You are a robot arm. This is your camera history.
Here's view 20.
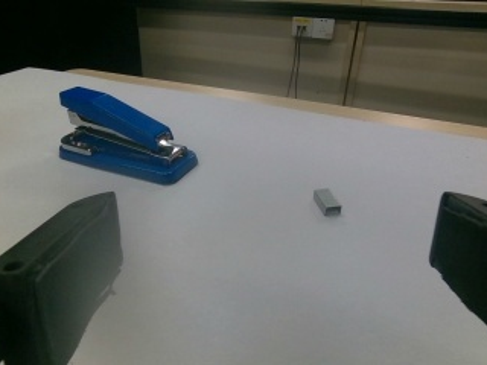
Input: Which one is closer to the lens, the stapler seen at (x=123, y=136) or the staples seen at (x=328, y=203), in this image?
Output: The staples
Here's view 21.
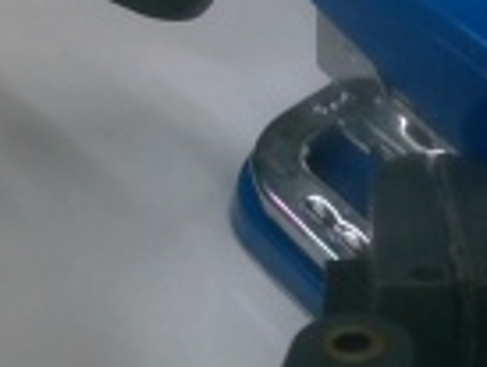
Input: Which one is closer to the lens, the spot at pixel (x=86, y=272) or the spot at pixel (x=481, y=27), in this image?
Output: The spot at pixel (x=481, y=27)
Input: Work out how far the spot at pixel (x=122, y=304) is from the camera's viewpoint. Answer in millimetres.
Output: Approximately 139 mm
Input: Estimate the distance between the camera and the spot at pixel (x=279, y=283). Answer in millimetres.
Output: Approximately 138 mm
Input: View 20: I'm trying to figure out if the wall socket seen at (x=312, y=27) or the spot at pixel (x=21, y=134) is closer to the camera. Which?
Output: The spot at pixel (x=21, y=134)
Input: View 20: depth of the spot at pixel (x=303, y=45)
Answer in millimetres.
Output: Approximately 1405 mm
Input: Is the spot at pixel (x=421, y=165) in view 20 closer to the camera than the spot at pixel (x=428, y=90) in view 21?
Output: No
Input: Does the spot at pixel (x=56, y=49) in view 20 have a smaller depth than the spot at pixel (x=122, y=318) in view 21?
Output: No
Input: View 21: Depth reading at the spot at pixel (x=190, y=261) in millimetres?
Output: Approximately 143 mm
